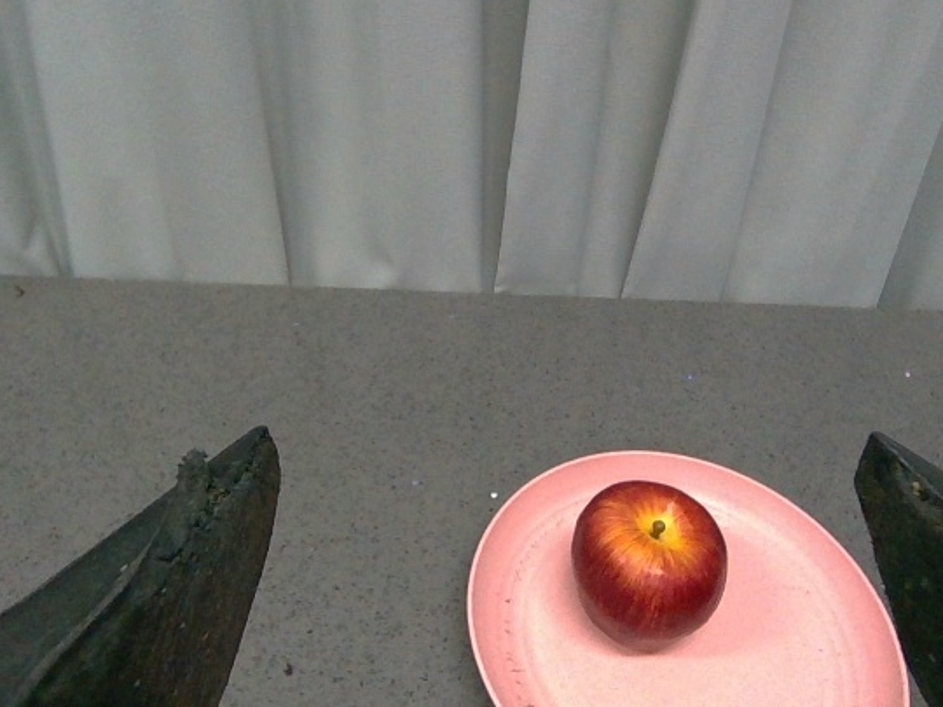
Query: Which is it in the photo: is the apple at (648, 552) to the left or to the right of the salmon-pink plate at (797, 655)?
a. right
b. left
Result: b
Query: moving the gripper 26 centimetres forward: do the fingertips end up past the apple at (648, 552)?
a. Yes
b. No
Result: a
